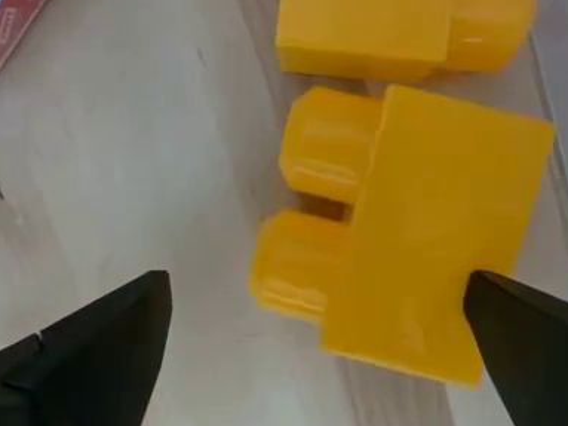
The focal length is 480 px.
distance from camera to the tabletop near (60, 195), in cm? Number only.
13.6
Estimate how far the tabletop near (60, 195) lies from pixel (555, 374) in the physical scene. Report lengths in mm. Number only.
127
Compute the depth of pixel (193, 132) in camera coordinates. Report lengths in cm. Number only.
13.3
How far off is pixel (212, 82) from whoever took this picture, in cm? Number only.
13.1
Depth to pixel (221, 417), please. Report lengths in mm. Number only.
142
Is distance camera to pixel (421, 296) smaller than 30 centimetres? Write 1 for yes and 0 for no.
1
